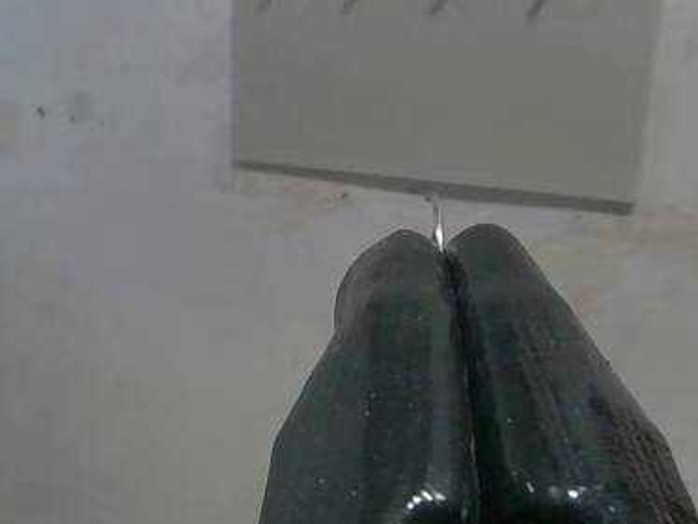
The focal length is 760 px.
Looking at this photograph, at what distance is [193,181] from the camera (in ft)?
2.021

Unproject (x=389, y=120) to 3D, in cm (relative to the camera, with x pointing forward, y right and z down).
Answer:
(53.5, 2.9, -10.1)

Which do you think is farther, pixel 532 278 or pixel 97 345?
pixel 97 345

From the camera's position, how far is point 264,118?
0.573 metres

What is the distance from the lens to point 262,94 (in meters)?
0.567

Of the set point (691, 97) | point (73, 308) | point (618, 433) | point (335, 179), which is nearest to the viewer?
point (618, 433)

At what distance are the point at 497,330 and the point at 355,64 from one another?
0.484 metres

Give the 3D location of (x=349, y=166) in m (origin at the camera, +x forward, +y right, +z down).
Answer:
(0.558, 0.001, -0.071)

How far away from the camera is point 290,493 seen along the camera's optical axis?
61 mm

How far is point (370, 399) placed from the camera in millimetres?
64

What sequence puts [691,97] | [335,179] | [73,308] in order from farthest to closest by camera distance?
[73,308] > [335,179] > [691,97]

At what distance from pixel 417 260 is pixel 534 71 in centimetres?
44.0

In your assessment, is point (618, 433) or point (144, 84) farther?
point (144, 84)

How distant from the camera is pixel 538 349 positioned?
6.8cm

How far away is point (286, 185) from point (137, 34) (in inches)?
6.65

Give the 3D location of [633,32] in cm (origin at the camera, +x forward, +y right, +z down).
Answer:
(46.3, 17.8, -14.4)

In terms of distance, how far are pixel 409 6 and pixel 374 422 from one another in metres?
0.482

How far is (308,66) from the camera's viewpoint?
54.5cm

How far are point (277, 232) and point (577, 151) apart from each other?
0.781 feet

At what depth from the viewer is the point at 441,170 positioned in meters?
0.533

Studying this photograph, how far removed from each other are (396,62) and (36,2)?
12.45 inches

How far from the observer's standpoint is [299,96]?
55.6 cm
